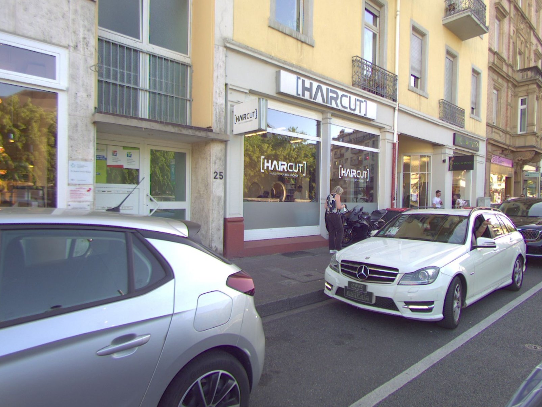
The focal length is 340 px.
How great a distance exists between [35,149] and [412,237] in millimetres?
5806

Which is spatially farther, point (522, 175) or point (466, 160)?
point (522, 175)

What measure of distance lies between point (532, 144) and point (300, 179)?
578 inches

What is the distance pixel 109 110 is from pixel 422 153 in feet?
42.1

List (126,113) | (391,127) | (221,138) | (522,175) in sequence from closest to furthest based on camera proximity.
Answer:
(126,113), (221,138), (391,127), (522,175)

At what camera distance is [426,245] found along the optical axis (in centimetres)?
449

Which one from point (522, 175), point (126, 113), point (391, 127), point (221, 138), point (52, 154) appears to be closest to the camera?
point (52, 154)

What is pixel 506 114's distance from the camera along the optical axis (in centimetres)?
1892

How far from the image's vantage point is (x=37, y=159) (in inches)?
200

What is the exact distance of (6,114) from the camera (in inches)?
436

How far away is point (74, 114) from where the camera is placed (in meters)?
5.31

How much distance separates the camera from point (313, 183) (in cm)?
933

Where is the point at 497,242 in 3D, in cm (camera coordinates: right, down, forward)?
(348, 57, 511)

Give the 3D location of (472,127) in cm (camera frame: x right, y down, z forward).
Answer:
(955, -347, 1575)

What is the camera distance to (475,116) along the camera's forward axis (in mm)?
15907

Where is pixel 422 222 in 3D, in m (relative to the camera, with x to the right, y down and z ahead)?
(2.64, 0.32, 5.82)

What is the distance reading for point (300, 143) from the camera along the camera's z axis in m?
15.3

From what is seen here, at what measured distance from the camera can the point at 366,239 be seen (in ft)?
17.2

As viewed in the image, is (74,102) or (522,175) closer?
(74,102)

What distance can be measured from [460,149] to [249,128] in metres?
12.8

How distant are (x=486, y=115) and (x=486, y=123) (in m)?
0.41

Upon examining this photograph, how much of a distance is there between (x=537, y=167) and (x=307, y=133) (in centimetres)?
2320

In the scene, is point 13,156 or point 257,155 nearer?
point 13,156
